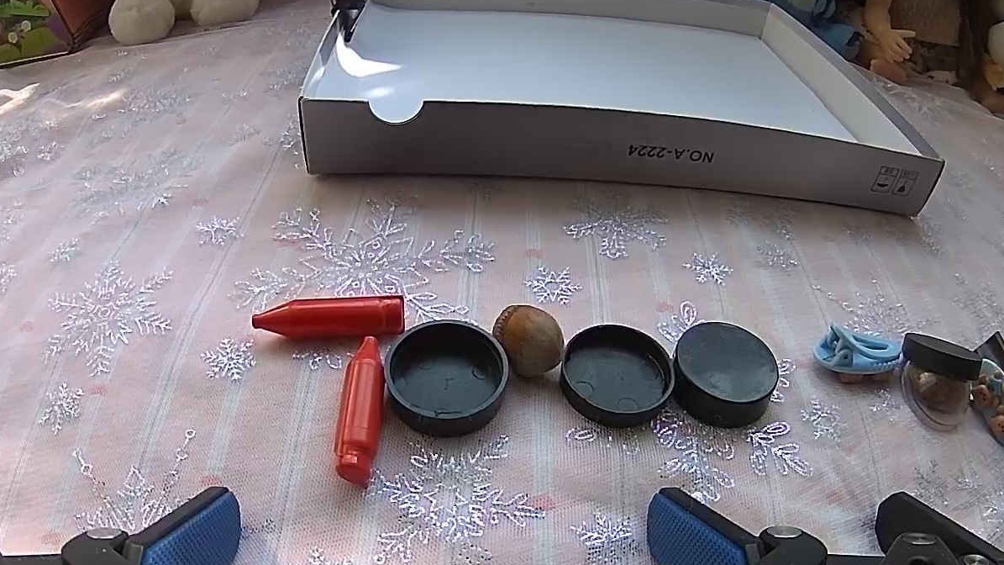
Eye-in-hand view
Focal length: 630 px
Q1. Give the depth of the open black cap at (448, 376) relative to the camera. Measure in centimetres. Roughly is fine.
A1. The open black cap at (448, 376) has a depth from the camera of 18 centimetres.

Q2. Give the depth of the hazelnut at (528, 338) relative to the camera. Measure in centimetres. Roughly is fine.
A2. The hazelnut at (528, 338) has a depth from the camera of 18 centimetres.

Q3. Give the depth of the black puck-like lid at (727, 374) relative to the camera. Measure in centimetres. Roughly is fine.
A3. The black puck-like lid at (727, 374) has a depth from the camera of 17 centimetres.

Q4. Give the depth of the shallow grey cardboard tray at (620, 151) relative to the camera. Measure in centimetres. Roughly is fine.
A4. The shallow grey cardboard tray at (620, 151) has a depth from the camera of 23 centimetres.

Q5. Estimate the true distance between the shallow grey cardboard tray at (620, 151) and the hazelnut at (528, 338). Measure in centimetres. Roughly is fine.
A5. The vector from the shallow grey cardboard tray at (620, 151) to the hazelnut at (528, 338) has a length of 11 centimetres.

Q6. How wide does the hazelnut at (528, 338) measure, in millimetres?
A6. The real-world width of the hazelnut at (528, 338) is close to 17 millimetres.

